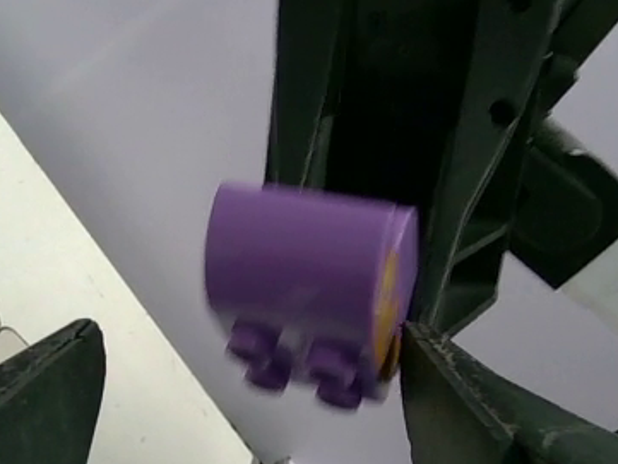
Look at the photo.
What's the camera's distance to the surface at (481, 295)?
0.219 m

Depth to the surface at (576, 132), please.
0.663 m

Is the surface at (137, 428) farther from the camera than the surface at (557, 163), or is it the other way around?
the surface at (137, 428)

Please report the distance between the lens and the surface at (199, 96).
0.709 m

